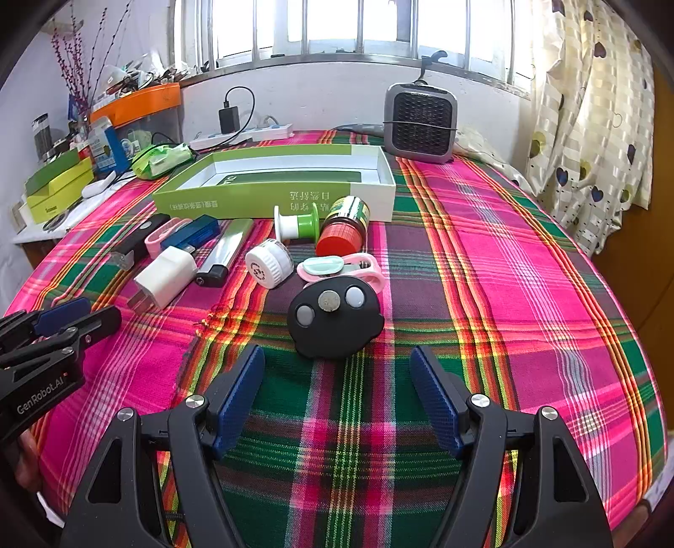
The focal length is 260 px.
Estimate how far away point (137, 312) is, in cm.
13.3
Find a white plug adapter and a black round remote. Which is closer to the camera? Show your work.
White plug adapter: pixel (172, 271), depth ≈ 14.5 cm
Black round remote: pixel (335, 316), depth ≈ 11.8 cm
Depths: 11.8 < 14.5
Closer: black round remote
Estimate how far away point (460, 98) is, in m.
0.474
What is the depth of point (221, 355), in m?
0.121
